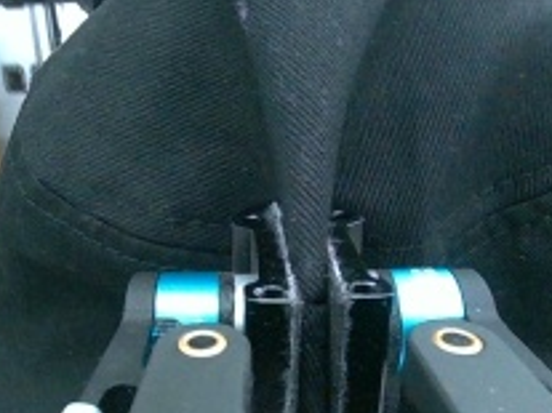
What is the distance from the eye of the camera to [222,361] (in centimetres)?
6.9

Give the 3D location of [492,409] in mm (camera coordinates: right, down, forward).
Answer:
(23, 21, 62)

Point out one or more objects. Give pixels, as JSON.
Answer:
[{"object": "hat", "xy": [468, 134]}]

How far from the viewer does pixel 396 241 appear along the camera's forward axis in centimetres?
11.5

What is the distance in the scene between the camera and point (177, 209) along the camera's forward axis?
0.113m

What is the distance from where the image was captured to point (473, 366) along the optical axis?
0.069 metres

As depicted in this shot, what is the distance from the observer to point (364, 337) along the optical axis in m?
0.086

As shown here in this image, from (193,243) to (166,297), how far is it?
0.029 m

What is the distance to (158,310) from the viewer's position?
0.084 metres

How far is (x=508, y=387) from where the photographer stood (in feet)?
0.216

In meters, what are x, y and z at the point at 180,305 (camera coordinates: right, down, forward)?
(-0.014, 0.015, 0.085)

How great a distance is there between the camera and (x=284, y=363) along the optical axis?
0.086 meters
